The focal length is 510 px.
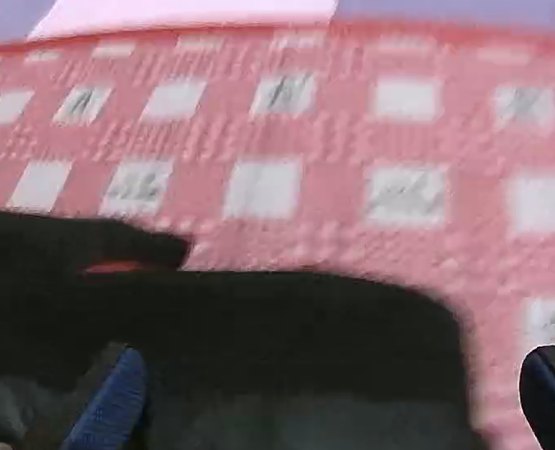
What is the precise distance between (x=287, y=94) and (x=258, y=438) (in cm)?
21.0

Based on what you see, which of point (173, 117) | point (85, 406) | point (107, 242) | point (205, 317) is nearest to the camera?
point (85, 406)

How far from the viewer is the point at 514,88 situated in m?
0.28

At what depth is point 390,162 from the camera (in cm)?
26.5

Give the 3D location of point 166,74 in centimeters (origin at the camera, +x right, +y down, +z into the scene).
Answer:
(-7.8, -10.3, 33.3)

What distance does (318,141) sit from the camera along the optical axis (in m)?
0.28

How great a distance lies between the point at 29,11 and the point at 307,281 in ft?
1.40

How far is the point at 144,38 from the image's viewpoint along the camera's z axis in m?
0.36

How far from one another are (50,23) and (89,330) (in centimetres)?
34.1

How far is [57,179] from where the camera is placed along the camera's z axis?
0.29m

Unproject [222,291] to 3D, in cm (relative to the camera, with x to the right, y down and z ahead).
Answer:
(-2.2, 2.6, 19.7)

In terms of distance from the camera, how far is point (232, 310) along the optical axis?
0.19 meters

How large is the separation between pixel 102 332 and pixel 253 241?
89 mm

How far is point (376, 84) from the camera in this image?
0.987 feet

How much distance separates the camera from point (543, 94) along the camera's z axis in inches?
11.01

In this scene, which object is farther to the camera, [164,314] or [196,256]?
[196,256]

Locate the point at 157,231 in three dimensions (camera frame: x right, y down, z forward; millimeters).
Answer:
(-62, 3, 256)

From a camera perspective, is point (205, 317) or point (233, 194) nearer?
point (205, 317)

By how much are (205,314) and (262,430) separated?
0.166 ft

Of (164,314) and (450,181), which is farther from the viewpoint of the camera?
(450,181)

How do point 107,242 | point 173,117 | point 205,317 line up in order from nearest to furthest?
point 205,317
point 107,242
point 173,117

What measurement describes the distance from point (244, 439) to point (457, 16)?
12.69 inches

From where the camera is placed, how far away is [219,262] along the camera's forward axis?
0.805ft
